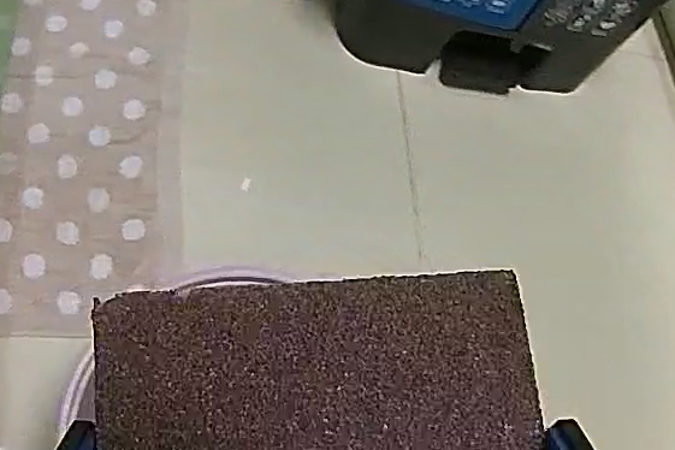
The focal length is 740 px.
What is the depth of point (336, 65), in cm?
87.5
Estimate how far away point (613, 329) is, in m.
0.840
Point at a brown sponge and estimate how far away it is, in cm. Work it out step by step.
Position in the image: (313, 431)
Edges: (102, 449), (542, 414)
Apparent size = √((542 − 102)² + (449 − 414)²) = 441 px
Real size ≈ 6.8 cm
Distance = focal length × real size ÷ apparent size = 740 × 6.8 ÷ 441 = 11.4 cm
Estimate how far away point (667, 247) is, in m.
0.907
